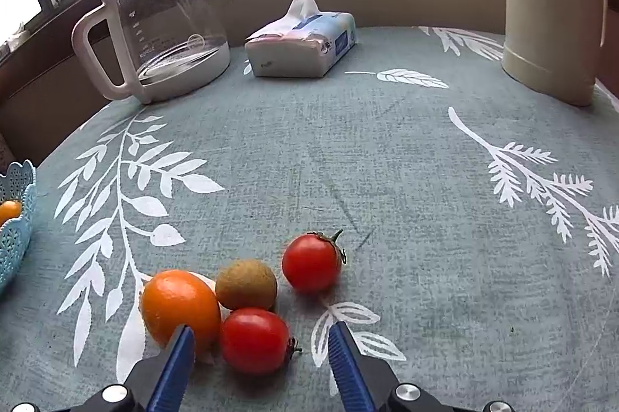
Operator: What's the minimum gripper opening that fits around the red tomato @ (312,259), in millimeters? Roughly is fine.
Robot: About 30 mm
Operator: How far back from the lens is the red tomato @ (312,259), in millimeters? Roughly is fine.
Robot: About 145 mm
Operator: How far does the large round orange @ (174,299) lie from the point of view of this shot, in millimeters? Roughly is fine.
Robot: About 136 mm
